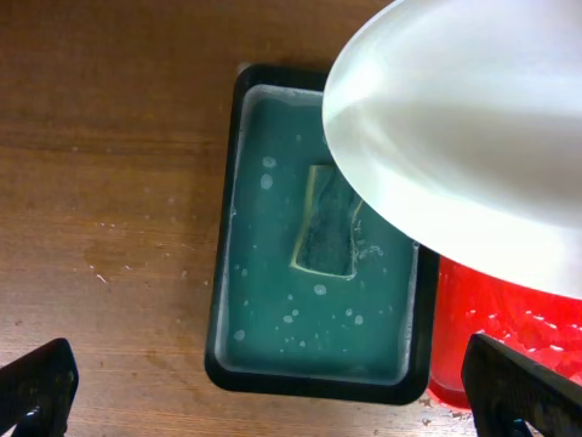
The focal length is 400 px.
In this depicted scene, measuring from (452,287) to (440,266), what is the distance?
23 millimetres

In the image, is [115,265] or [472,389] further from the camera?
[115,265]

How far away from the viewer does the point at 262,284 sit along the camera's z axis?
355mm

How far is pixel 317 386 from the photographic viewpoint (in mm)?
348

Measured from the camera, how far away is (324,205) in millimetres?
360

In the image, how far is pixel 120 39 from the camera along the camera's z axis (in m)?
0.358

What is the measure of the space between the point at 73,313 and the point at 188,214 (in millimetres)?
135

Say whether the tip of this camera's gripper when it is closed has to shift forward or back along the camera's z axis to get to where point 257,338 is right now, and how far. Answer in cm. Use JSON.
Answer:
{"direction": "forward", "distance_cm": 25.7}

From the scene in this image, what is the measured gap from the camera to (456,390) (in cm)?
37.0

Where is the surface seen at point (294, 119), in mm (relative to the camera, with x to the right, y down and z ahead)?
(2, -91, 363)

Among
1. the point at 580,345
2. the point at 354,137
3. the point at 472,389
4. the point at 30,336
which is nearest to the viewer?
the point at 472,389

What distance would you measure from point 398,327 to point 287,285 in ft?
0.356

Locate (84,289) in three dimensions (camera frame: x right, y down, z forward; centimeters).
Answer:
(-18.5, 6.4, 34.3)

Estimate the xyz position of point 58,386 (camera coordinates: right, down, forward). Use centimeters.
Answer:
(-5.2, 3.8, 8.5)

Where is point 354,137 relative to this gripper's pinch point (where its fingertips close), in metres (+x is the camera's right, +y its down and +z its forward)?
(0.039, -0.077, 0.116)

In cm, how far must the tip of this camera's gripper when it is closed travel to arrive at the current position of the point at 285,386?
27.2

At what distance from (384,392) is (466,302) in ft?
0.371

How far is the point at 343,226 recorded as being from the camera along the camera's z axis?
361 millimetres

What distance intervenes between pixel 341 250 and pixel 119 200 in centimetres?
20.6

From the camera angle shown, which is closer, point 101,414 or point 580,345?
point 101,414

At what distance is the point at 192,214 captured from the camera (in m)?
0.356

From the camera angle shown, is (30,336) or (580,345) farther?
(580,345)

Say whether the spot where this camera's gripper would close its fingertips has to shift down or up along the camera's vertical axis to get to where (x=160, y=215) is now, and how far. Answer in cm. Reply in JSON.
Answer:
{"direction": "up", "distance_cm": 3.7}

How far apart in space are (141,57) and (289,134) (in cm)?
15.5

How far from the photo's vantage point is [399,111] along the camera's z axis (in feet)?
0.652

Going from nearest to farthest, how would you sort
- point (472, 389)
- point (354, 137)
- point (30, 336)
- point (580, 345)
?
point (472, 389)
point (354, 137)
point (30, 336)
point (580, 345)

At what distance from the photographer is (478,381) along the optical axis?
91mm
